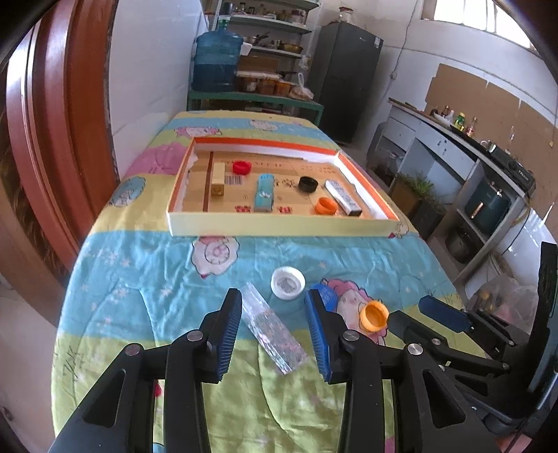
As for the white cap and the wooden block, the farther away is the wooden block.
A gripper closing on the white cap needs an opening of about 1.3 inches.
